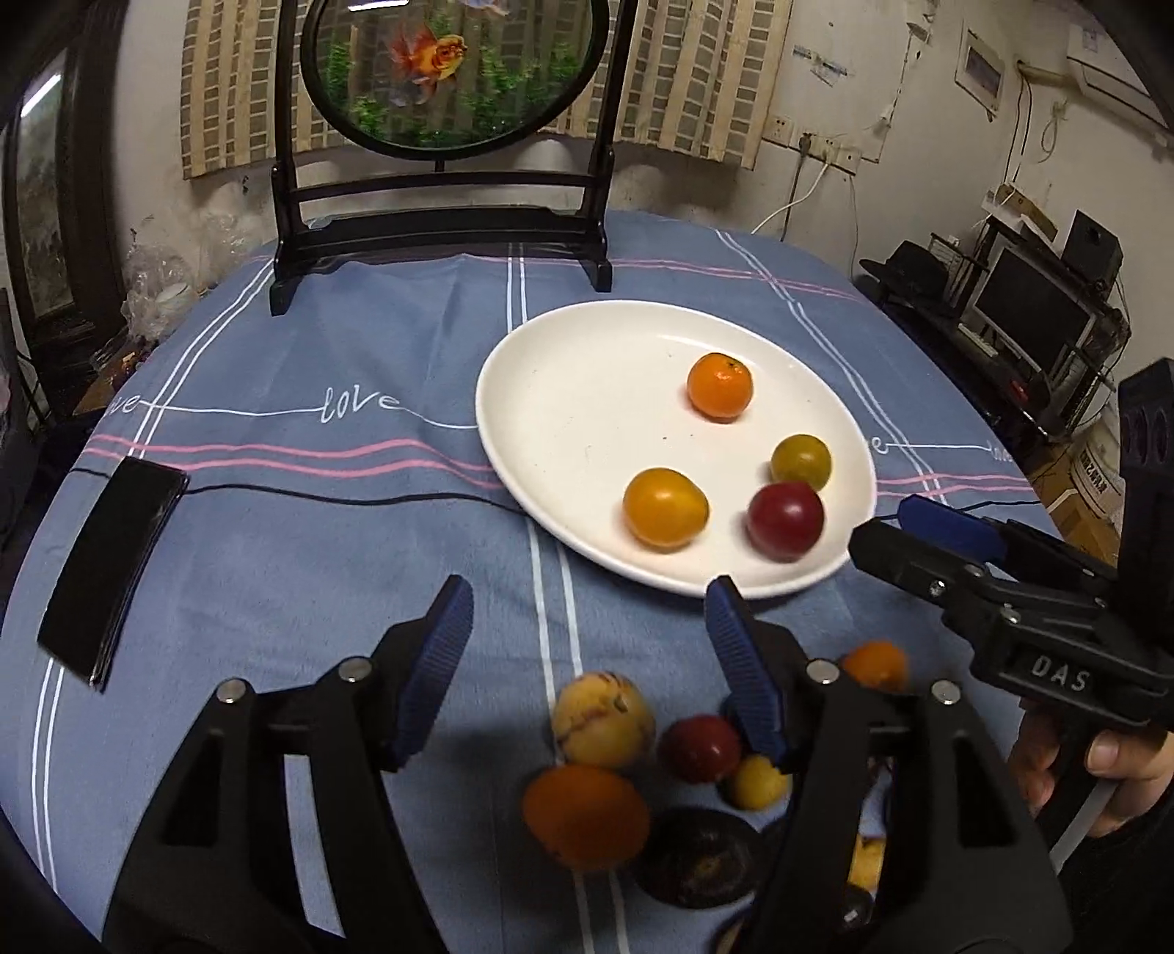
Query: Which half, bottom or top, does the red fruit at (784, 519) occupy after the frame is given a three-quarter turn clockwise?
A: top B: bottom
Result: A
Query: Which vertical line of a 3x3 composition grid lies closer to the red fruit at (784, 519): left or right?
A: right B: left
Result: A
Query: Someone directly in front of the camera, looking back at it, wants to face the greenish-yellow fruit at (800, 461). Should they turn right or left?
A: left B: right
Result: A
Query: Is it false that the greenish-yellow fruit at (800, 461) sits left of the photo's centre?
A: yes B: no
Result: A
